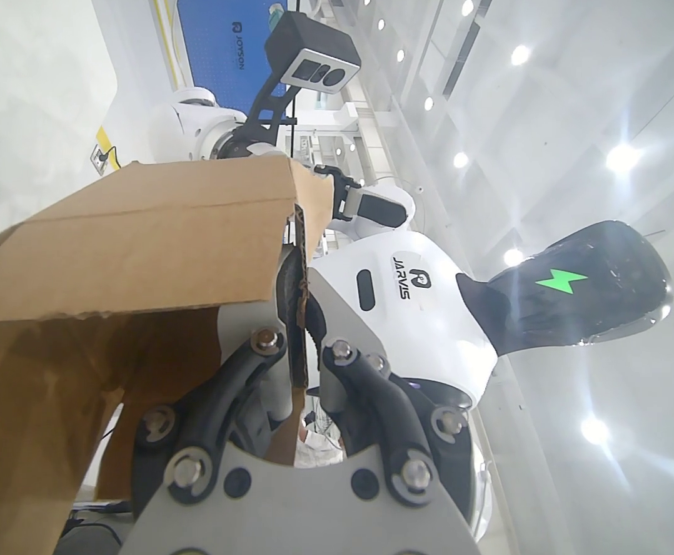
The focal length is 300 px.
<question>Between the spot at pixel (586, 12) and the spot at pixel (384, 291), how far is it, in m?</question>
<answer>4.73</answer>
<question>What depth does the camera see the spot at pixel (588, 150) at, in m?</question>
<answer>3.36</answer>
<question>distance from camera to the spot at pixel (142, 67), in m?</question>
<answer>1.93</answer>
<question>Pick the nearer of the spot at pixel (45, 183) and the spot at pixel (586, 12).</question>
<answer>spot at pixel (45, 183)</answer>
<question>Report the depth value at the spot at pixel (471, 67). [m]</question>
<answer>4.53</answer>
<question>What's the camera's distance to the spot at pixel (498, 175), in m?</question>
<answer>4.32</answer>
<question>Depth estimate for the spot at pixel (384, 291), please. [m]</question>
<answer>0.43</answer>
